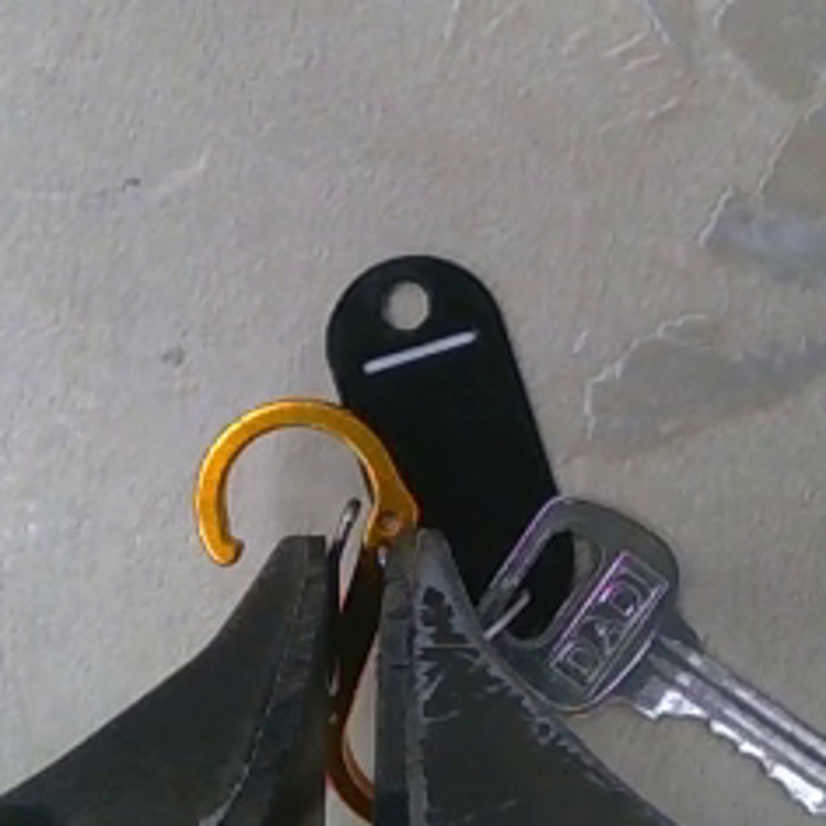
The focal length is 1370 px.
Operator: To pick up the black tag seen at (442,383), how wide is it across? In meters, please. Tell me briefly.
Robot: 0.019 m
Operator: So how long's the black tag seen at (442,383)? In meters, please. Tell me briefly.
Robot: Probably 0.037 m.
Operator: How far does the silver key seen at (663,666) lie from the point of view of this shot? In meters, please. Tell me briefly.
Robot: Roughly 0.166 m.
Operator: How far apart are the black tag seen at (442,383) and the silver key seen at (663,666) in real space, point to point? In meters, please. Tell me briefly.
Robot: Around 0.044 m, point to point.
